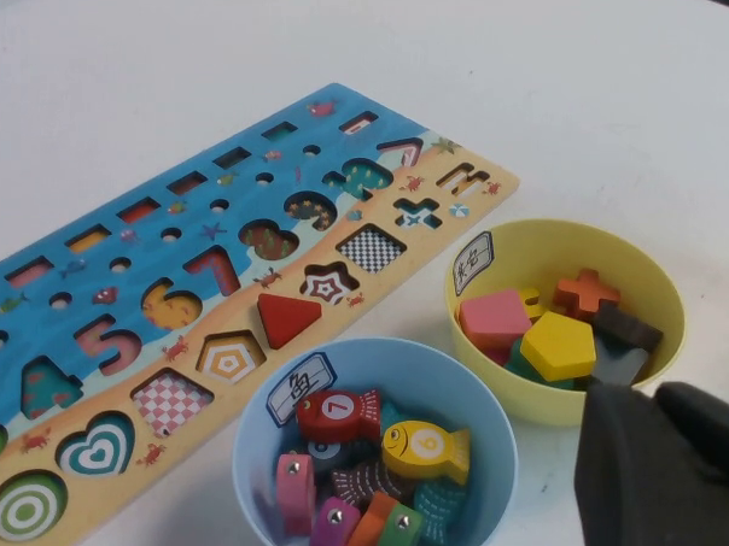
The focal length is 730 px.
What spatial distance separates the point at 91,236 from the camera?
0.47m

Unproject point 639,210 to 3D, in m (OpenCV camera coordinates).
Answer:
(0.181, -0.041, 0.487)

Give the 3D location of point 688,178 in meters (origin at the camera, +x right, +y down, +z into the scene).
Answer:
(0.225, -0.065, 0.513)

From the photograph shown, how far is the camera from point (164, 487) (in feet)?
1.11

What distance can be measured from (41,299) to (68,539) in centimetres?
15.3

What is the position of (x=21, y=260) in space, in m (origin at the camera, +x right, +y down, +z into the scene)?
(-0.206, -0.007, 0.446)

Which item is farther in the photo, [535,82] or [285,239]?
[535,82]

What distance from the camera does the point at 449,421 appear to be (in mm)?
337

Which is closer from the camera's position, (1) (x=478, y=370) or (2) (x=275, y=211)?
(1) (x=478, y=370)

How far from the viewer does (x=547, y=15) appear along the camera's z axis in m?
0.70

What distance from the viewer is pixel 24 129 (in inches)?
22.07

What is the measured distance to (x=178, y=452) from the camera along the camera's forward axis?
1.135 ft

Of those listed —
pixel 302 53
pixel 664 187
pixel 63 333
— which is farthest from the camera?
pixel 302 53

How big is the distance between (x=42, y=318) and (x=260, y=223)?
14.1 centimetres

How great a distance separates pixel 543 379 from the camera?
0.35 metres

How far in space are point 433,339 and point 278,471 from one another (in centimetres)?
12.9

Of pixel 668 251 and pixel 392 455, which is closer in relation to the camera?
pixel 392 455

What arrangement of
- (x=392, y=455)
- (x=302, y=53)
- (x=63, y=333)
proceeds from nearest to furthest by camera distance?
(x=392, y=455) → (x=63, y=333) → (x=302, y=53)

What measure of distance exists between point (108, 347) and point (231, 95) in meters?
0.27

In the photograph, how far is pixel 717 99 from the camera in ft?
1.93

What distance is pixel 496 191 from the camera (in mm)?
499

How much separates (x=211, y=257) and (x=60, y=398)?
12.1cm

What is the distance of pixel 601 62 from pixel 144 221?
0.41 metres
